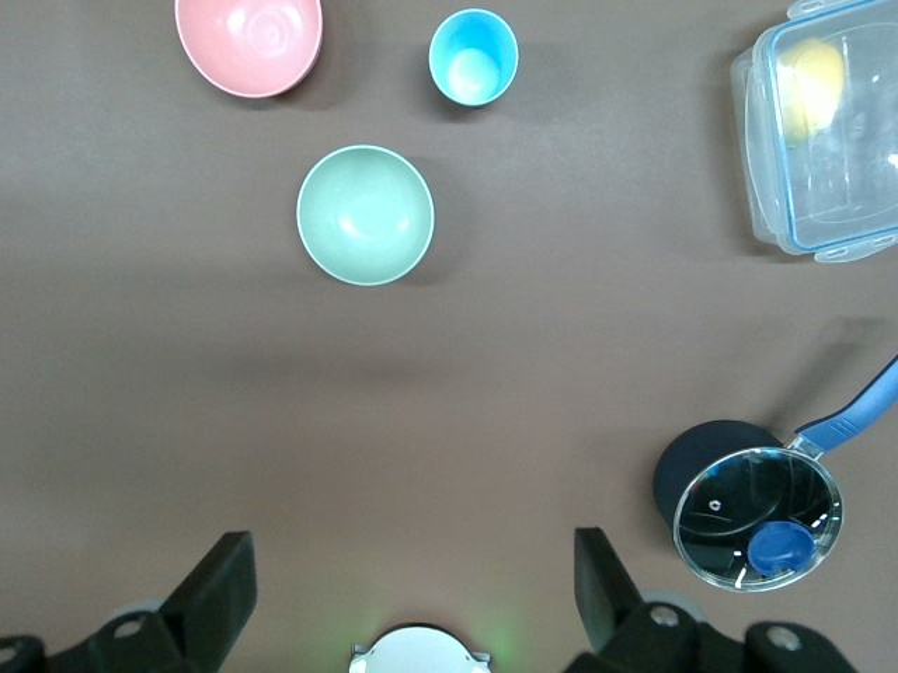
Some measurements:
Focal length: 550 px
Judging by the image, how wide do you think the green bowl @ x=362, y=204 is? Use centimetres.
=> approx. 13.6cm
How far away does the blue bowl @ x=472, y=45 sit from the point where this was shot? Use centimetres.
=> approx. 53.0cm
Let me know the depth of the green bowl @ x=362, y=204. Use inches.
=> approx. 22.3in
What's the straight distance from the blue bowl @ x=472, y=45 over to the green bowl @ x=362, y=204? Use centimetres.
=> approx. 18.9cm
